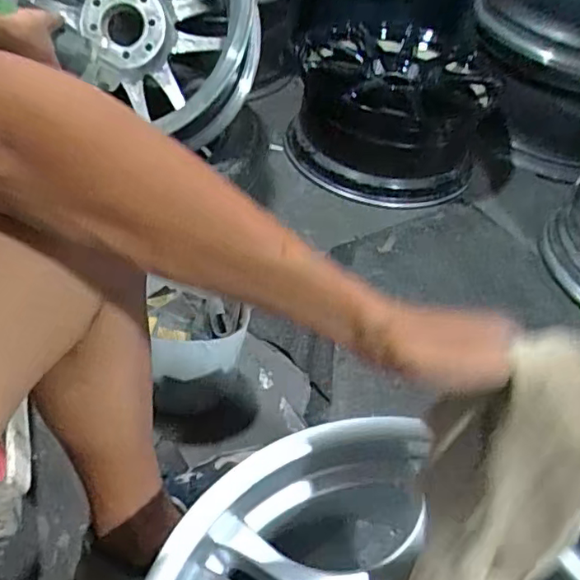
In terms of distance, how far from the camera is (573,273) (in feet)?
3.493

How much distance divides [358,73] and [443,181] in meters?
0.292

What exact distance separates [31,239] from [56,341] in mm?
94

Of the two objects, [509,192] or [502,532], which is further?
[509,192]

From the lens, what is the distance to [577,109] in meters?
1.233

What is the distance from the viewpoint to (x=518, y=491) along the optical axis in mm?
383

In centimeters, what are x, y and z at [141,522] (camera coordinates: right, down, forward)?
(-15.0, 23.4, 58.3)

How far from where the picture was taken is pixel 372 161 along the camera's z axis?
1171 mm

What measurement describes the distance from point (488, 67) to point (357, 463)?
101.8cm

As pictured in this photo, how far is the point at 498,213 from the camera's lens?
3.824 feet

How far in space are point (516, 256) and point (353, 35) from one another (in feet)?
2.257

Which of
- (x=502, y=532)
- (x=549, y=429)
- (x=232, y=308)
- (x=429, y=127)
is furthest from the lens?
(x=429, y=127)

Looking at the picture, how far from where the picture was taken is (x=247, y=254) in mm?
333

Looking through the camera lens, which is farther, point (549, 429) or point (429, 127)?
point (429, 127)

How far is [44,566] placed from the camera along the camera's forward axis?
2.158 ft

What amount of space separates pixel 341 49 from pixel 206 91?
0.404 m

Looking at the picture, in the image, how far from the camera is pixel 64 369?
1.419 feet

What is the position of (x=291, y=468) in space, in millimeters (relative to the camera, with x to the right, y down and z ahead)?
(1, 167, 542)

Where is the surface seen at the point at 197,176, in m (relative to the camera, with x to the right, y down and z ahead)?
(-0.049, -0.060, 0.309)

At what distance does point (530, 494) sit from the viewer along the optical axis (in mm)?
384

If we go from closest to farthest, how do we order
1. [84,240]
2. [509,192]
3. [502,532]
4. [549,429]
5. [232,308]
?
[84,240]
[549,429]
[502,532]
[232,308]
[509,192]

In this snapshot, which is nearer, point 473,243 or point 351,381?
point 351,381

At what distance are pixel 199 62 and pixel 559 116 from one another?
2.529ft
